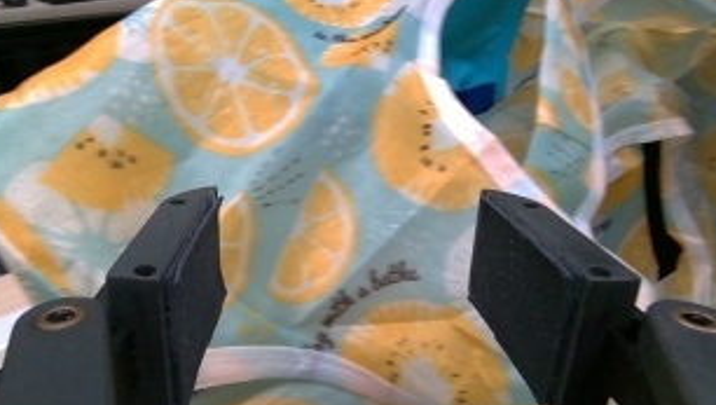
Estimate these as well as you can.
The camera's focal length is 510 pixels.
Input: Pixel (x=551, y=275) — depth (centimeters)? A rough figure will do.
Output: around 8 cm
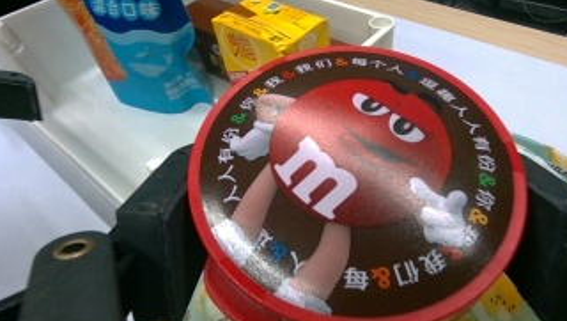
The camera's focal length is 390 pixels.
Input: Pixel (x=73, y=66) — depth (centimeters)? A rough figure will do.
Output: around 40 cm
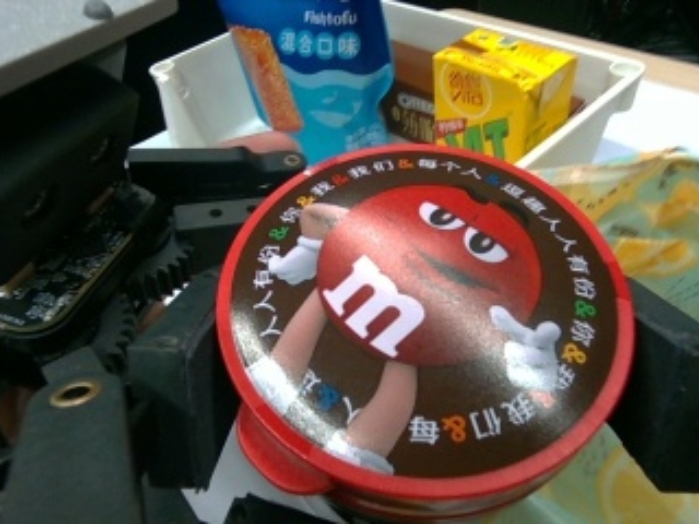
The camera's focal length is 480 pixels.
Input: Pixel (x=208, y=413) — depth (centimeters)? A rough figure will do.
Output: around 7 cm
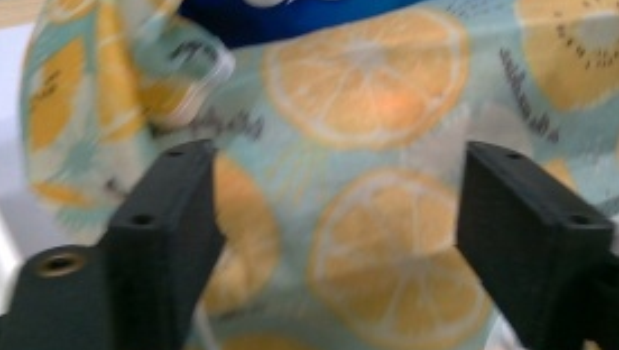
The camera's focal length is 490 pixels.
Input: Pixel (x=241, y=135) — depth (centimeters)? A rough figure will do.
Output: around 13 cm
